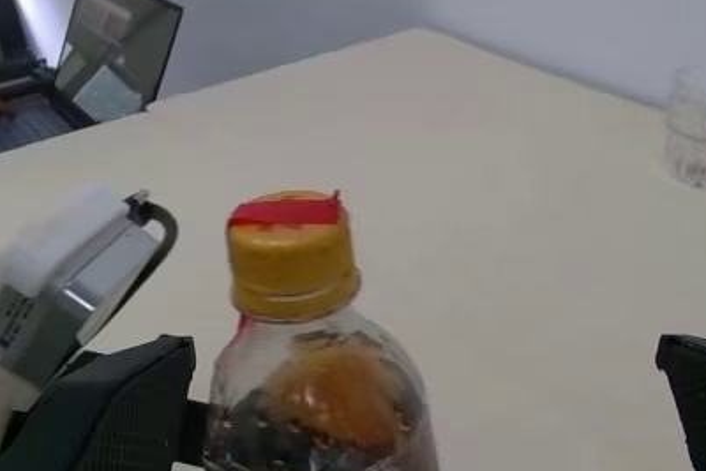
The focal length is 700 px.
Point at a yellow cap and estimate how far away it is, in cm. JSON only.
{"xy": [288, 237], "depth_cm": 14.9}
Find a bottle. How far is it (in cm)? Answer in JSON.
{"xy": [320, 427], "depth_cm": 16.9}
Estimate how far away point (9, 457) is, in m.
0.07
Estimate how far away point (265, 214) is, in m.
0.15
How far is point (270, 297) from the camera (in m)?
0.15
